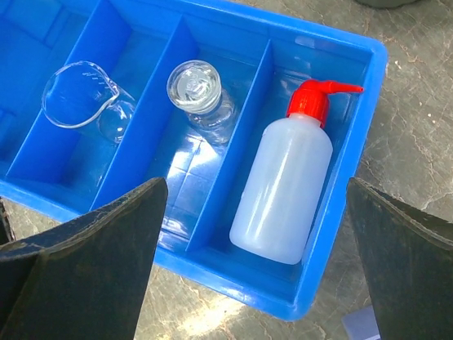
Is it true or false that the squeeze bottle at pixel (280,197) lies on the side of the glassware at pixel (80,98) opposite the right?
Options: true | false
=> false
If the gripper's shell got scuffed by the glassware at pixel (80,98), which side, right or left in the camera's view, would the scuff most likely be on?
Options: right | left
=> left
Picture a shutter sliding down over the image from the top. Which gets covered first: the glassware at pixel (80,98) or the squeeze bottle at pixel (280,197)?
Options: the squeeze bottle | the glassware
=> the glassware
